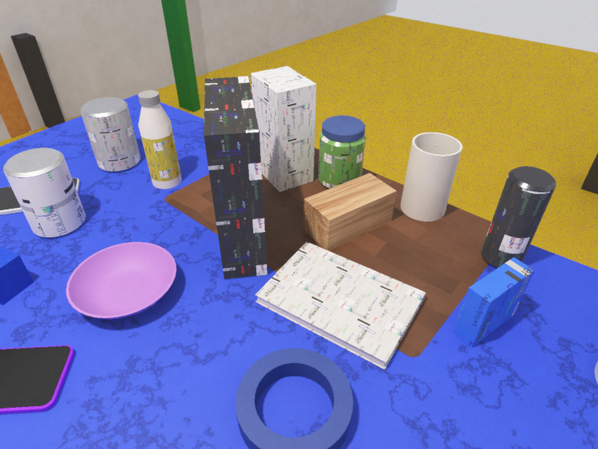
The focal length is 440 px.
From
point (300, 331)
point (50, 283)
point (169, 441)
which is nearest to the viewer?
point (169, 441)

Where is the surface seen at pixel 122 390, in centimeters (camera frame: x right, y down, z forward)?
(-18.0, 17.0, 45.3)

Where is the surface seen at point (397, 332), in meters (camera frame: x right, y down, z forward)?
(0.110, 0.121, 0.495)

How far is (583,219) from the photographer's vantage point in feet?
6.849

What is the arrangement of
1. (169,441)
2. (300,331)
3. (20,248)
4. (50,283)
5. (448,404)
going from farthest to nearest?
(20,248) > (50,283) > (300,331) > (448,404) > (169,441)

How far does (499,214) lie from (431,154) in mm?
119

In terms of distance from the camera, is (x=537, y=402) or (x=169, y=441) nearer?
(x=169, y=441)

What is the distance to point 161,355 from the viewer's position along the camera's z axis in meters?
0.486

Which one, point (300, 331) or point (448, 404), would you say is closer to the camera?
point (448, 404)

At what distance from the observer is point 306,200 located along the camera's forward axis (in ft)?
2.025

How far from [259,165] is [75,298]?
0.271 metres

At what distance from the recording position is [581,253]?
6.247ft

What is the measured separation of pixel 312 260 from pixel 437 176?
21.4cm

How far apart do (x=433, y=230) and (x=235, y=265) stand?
0.298 metres

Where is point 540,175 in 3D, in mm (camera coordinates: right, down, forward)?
(288, -58, 527)

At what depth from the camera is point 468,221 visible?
0.673 metres

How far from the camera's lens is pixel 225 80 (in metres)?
0.559

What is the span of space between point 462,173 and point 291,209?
6.375 ft

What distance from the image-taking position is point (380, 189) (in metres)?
0.640

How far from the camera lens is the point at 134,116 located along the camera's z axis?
95.1cm

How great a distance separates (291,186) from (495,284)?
0.371m

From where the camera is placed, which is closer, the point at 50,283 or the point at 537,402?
the point at 537,402

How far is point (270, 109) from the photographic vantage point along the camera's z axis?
0.661 metres
